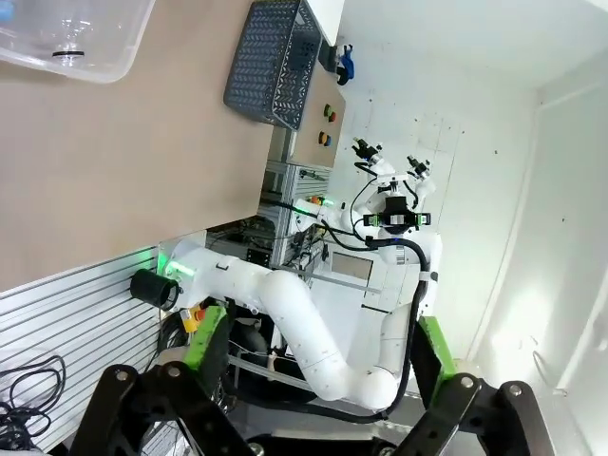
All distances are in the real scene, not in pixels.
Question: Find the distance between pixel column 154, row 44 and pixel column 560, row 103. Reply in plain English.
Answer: Measured in 3D, the distance from pixel column 154, row 44 to pixel column 560, row 103 is 3.47 metres.

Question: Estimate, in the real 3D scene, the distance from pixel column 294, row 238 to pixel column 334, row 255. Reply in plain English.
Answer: As the crow flies, pixel column 294, row 238 to pixel column 334, row 255 is 0.69 metres.

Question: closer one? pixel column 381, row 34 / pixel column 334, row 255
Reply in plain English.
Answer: Between pixel column 334, row 255 and pixel column 381, row 34, the nearer to the camera turns out to be pixel column 334, row 255.

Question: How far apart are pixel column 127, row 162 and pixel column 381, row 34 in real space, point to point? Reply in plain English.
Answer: Between pixel column 127, row 162 and pixel column 381, row 34, the distance is 3.18 metres.

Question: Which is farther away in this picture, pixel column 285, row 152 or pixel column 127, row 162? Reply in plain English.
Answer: Of pixel column 285, row 152 and pixel column 127, row 162, the camera is farther from pixel column 285, row 152.

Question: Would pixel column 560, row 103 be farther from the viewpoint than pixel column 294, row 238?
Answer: Yes

